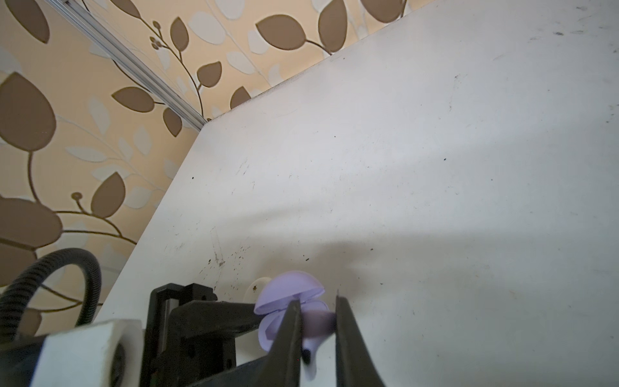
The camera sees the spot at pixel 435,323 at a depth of 6.5 inches.
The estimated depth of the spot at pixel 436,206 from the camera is 8.2 inches.
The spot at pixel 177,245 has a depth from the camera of 16.4 inches.
